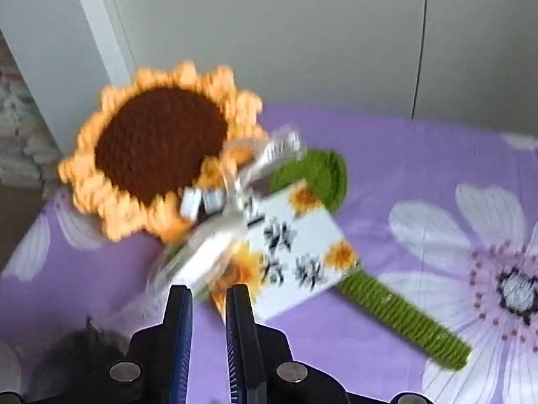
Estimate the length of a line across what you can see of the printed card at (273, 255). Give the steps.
Real size ≈ 10.9 cm
Endpoints: (212, 297), (332, 217)
Apparent size = sqrt((332 - 212)^2 + (297 - 217)^2) = 144 px
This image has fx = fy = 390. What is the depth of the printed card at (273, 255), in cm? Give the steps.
Depth = focal length * real size / apparent size = 390 * 10.9 / 144 = 29.5 cm
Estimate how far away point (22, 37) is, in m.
0.661
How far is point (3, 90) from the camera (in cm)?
94.3
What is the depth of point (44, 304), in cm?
32.5
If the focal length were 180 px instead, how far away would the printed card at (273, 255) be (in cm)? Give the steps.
Depth = focal length * real size / apparent size = 180 * 10.9 / 144 = 13.6 cm
